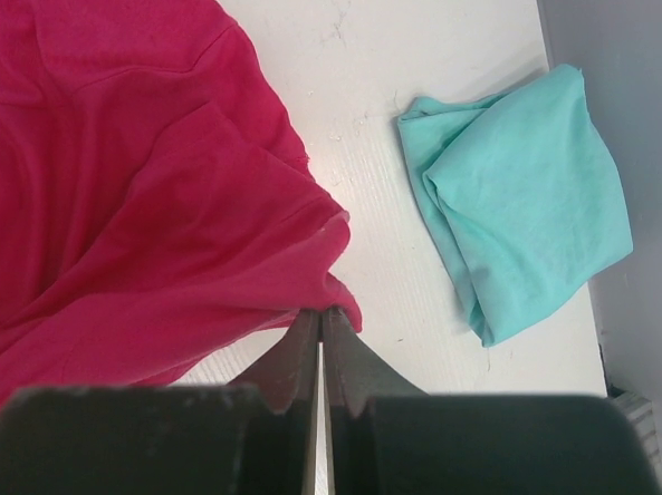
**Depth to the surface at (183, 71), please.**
About 0.299 metres.

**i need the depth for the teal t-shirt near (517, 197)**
The teal t-shirt near (517, 197) sits about 0.364 metres away.

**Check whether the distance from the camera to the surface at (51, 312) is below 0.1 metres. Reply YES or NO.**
NO

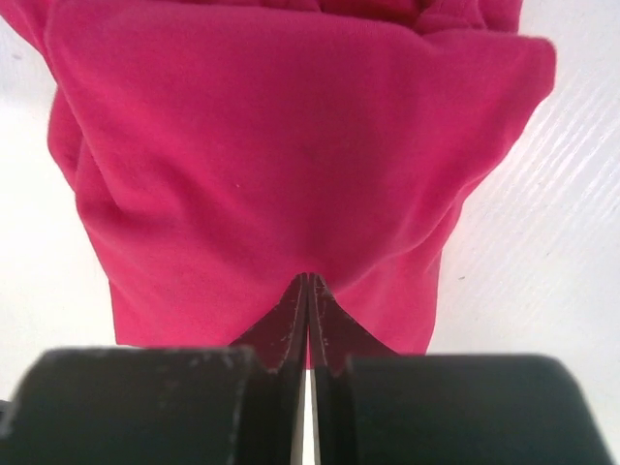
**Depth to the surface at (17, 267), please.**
About 0.244 metres.

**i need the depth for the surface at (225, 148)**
The surface at (225, 148) sits about 0.137 metres away.

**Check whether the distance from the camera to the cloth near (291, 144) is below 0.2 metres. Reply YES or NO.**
YES

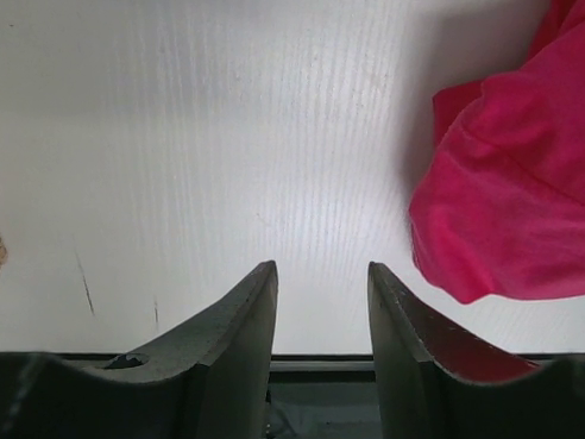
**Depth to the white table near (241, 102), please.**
About 0.224 metres.

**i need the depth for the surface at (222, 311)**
The surface at (222, 311) sits about 0.103 metres away.

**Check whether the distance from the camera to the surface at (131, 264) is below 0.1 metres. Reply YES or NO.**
NO

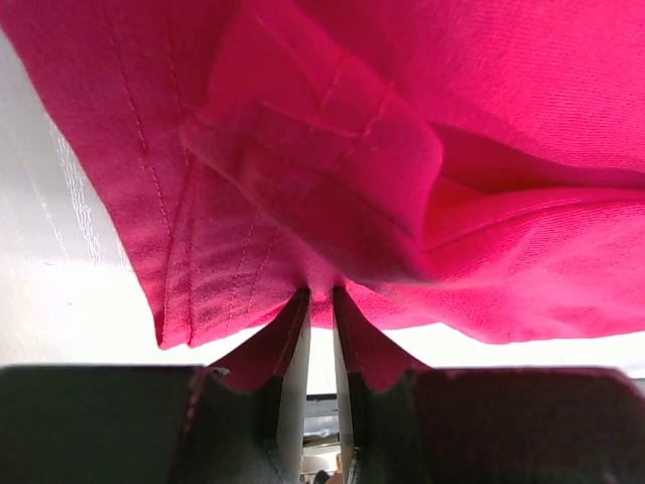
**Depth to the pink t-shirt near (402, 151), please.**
About 0.089 metres.

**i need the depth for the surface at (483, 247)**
The surface at (483, 247) sits about 0.111 metres away.

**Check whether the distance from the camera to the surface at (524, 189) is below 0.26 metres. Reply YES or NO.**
YES

